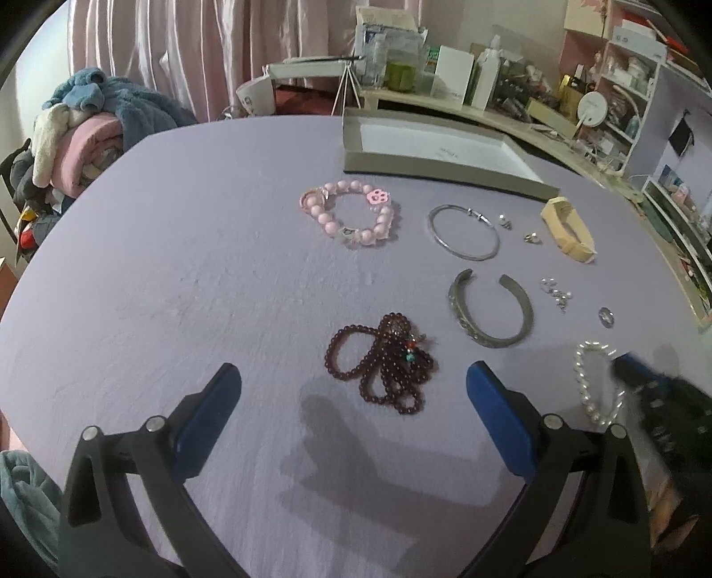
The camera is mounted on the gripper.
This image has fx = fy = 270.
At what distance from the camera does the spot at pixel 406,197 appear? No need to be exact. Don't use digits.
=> Twenty-six centimetres
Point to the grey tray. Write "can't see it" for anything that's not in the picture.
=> 436,150
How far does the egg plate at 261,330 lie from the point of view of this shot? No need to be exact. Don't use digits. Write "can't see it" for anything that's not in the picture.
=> can't see it
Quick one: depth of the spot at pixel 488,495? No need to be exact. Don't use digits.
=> Eleven centimetres
